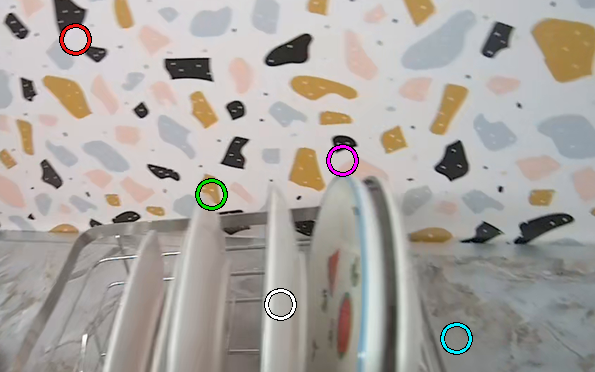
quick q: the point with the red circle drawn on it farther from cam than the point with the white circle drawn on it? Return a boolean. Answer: true
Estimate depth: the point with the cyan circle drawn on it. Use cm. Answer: 45.1 cm or so.
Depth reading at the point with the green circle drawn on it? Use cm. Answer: The depth is 59.5 cm.
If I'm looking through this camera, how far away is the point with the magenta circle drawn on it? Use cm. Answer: Its depth is about 54.6 cm.
